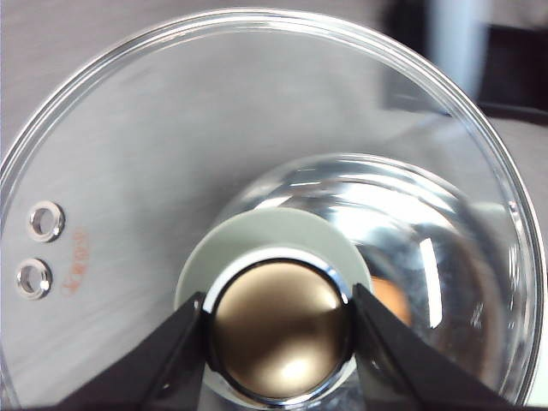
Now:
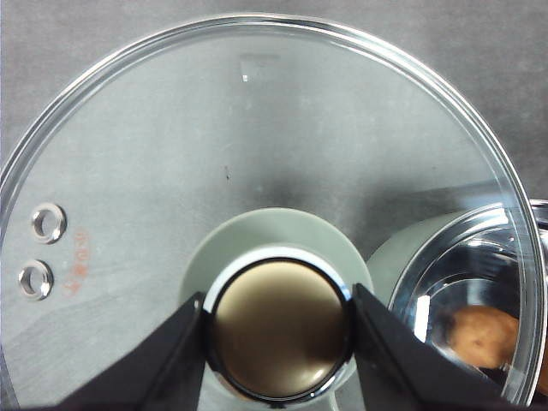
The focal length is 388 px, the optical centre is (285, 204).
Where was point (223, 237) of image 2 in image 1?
moved
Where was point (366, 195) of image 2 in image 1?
[211, 194]
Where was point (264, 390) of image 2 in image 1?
moved
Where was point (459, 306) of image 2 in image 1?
hidden
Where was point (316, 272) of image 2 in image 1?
moved
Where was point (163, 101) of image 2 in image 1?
out of view
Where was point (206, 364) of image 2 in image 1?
on the gripper
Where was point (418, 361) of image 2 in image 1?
on the gripper
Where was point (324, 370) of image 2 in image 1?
moved
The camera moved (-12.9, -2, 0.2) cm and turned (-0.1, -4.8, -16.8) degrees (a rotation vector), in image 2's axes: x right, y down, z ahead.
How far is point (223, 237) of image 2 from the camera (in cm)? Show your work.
Same point in image 1: it moved, so can't triangulate
Depth by eye ≈ 12.6 cm
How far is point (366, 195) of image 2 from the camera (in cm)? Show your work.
Same point in image 1: (211, 194)
Lens distortion: small
Corrected for the turn = (211, 194) rotated by (0.1, 4.8, 16.8) degrees = (250, 177)
Disparity in x = 250 - 366 = -116 px
Pixels from centre = 250 - 285 = -35 px
Depth = (focal length × move right - pixels from centre × move ahead) / disparity = (388 × (-12.9) - (-35) × 0.2) / (-116) = (-5005.2 - (-7)) / (-116) = -4998.2 / (-116) = 43.1 cm
